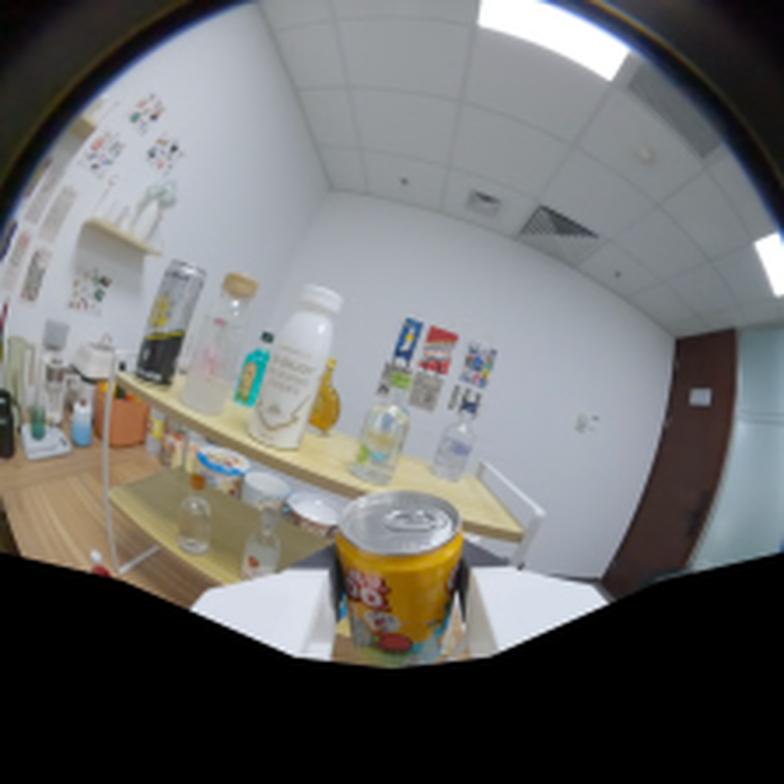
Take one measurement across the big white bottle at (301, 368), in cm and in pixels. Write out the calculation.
Actual size ≈ 4.3 cm
Endpoints: (272, 358), (319, 374)
Size in pixels = √((319 - 272)² + (374 - 358)²) = 50 px
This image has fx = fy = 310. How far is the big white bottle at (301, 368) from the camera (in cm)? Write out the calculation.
Distance from the camera = focal length × actual size / size in pixels = 310 × 4.3 / 50 = 26.7 cm
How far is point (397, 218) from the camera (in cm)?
207.0
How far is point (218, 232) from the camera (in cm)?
117.3
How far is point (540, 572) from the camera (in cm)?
205.0
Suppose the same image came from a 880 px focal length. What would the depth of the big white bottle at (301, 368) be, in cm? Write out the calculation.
Distance from the camera = focal length × actual size / size in pixels = 880 × 4.3 / 50 = 75.7 cm
